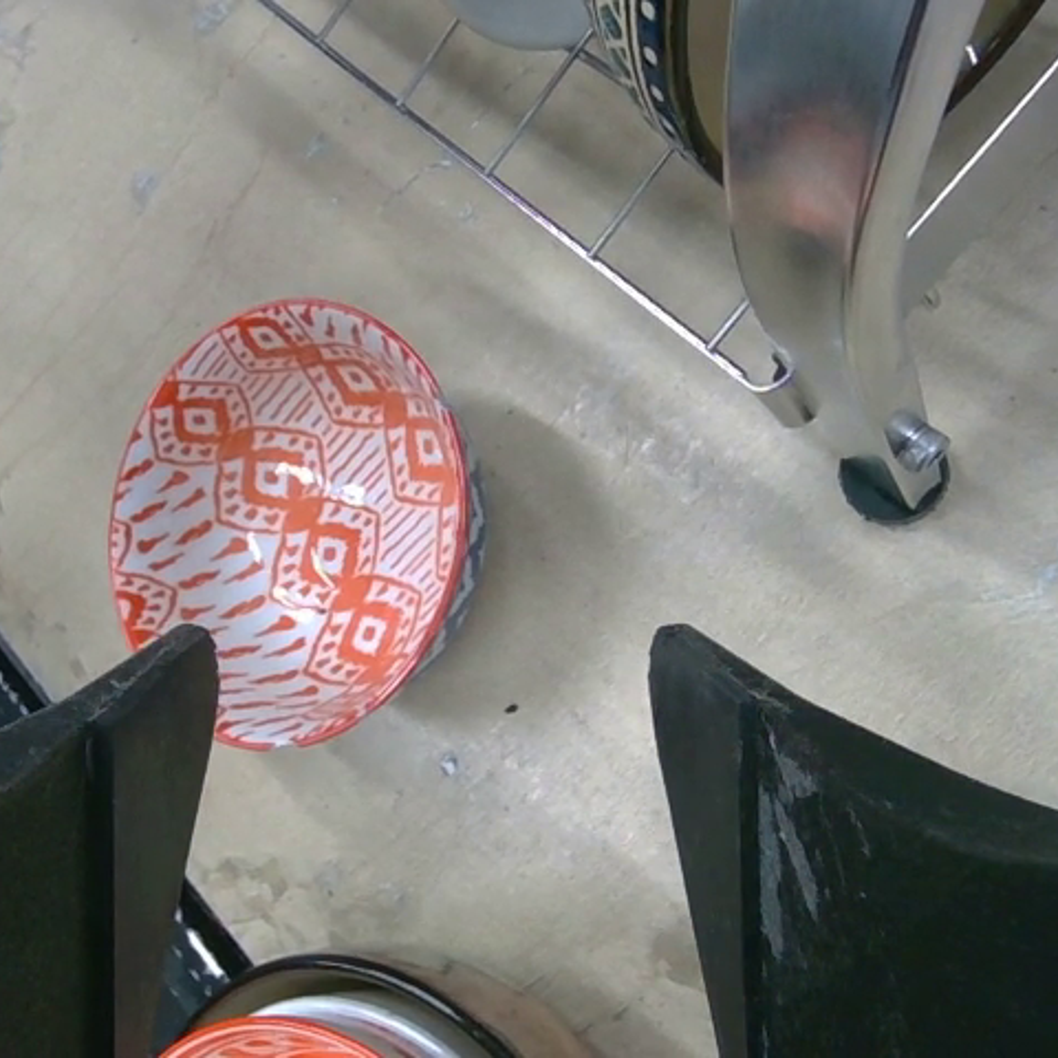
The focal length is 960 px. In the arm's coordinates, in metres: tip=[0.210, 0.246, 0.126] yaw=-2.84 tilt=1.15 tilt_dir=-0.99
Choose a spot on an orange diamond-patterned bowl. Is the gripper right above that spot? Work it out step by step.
Orange diamond-patterned bowl: at (298, 508)
Where the gripper would land: (673, 670)
Error right in the image ~ -0.111 m
Error up in the image ~ 0.052 m
Image right, in the arm's axes = (cos(yaw), sin(yaw)) = (cos(-2.84), sin(-2.84)) = (-0.955, -0.297)
Image up, in the arm's axes = (-sin(yaw), cos(yaw)) = (0.297, -0.955)
Move = error right * image right + error up * image up = -0.111 * (-0.955, -0.297) + 0.052 * (0.297, -0.955) = (0.121, -0.017) m
Target = tip + move = (0.210, 0.246) + (0.121, -0.017) = (0.331, 0.229) m
Distance to move = sqrt(0.121**2 + (-0.017)**2) = 0.122 m
Lined up (within 0.02 m)? 0.122 >= 0.02, so no
